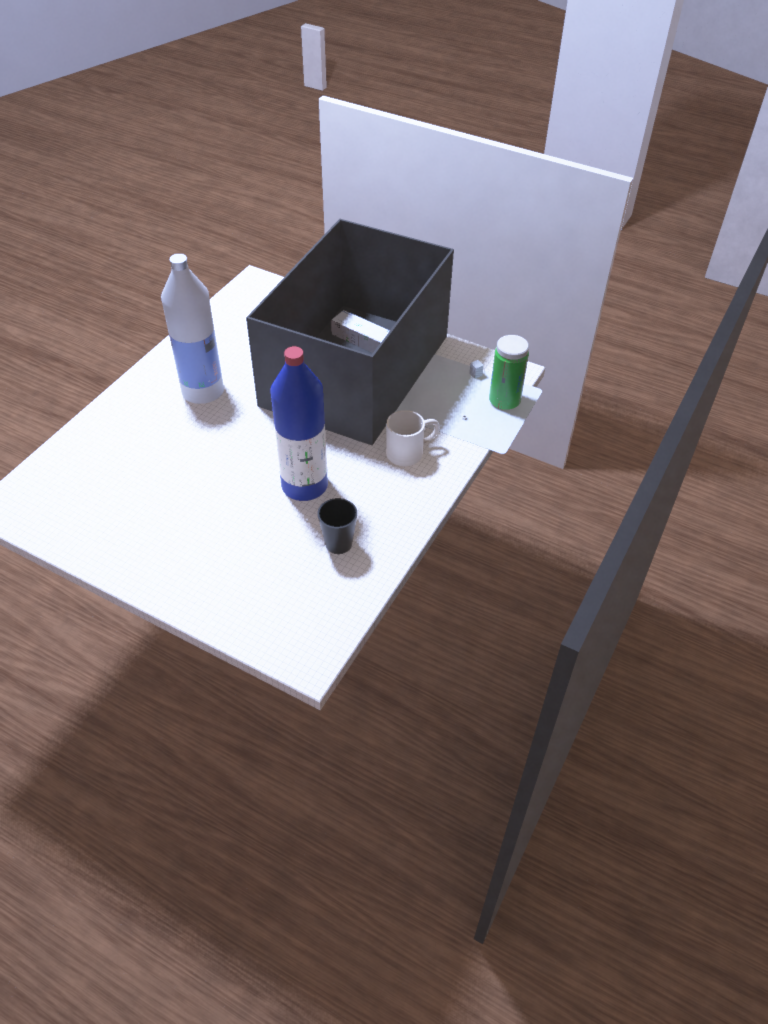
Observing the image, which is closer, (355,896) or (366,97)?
(355,896)

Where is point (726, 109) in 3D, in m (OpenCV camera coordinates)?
(1.582, -1.859, 4.103)

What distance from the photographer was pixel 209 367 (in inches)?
69.03

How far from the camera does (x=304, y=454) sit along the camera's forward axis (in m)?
1.548

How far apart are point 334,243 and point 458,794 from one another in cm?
121.2

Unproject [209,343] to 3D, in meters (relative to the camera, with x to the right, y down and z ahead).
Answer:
(-0.337, -0.326, 1.718)

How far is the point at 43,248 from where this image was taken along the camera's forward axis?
10.807 ft

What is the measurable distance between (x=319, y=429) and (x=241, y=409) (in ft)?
1.087

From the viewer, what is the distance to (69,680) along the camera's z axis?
6.903 ft

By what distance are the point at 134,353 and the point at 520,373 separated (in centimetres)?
161.0

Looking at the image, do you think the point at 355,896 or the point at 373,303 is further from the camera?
the point at 373,303

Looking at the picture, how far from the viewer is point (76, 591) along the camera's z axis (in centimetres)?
227.4

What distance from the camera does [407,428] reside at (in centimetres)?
171.8

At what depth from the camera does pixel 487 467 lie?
2579 mm

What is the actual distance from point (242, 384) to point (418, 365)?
368 millimetres

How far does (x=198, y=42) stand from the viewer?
178.47 inches

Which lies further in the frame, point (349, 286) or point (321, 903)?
point (349, 286)
